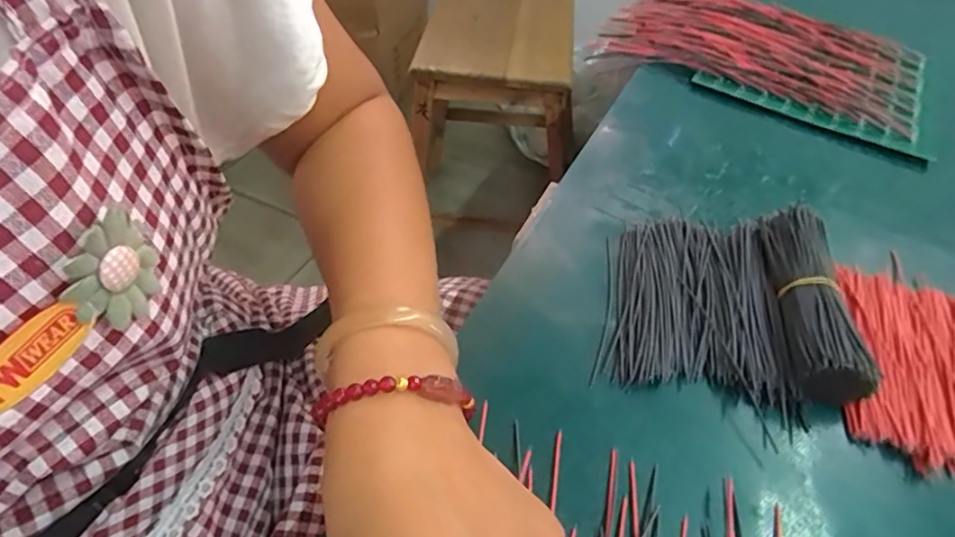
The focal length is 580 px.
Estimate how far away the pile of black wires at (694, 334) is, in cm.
34.1
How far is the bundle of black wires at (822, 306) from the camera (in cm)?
32.9
